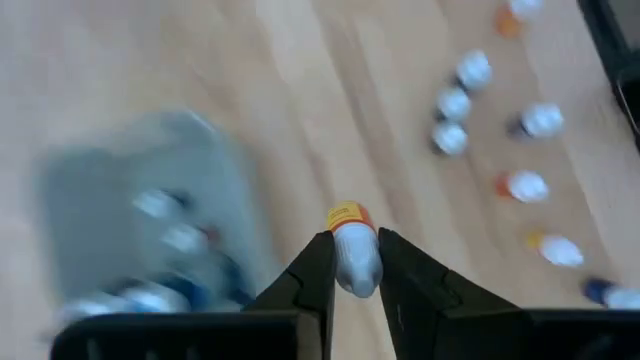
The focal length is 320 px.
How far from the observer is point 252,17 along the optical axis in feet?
0.87

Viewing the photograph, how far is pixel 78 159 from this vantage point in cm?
29.4

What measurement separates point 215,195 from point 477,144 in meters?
0.21

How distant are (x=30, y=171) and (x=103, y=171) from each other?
8.2cm

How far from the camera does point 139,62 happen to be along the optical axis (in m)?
0.28

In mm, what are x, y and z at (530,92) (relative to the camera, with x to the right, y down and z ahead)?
(150, -66, 232)

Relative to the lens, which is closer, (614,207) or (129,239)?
(614,207)

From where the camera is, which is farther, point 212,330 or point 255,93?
point 255,93

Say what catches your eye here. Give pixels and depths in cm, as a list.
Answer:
- orange food coloring bottle (352, 248): 9.4 cm

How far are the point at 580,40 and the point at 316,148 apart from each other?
203 millimetres

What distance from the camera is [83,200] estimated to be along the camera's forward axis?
28.8cm

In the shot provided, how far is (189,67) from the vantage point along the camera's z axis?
276mm

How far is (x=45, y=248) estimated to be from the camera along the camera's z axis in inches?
11.93

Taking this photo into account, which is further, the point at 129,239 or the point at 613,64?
the point at 129,239

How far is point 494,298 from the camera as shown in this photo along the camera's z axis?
62 millimetres

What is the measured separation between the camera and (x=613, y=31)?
0.22 metres

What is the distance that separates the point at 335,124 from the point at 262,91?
6.7 cm

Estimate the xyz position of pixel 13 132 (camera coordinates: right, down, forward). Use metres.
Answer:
(-0.296, -0.048, 0.307)
